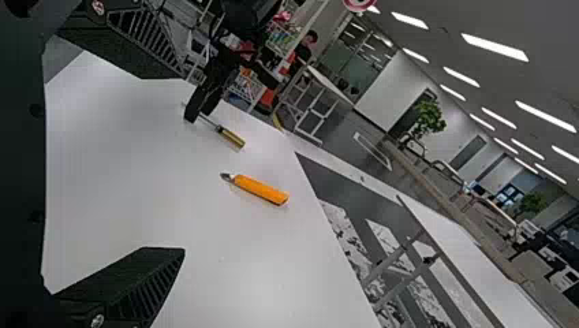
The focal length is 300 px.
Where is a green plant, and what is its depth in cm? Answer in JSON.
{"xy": [430, 125], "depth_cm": 728.6}
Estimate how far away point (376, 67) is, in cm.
717.1
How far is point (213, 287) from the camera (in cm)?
37.0
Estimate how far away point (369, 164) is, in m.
5.20
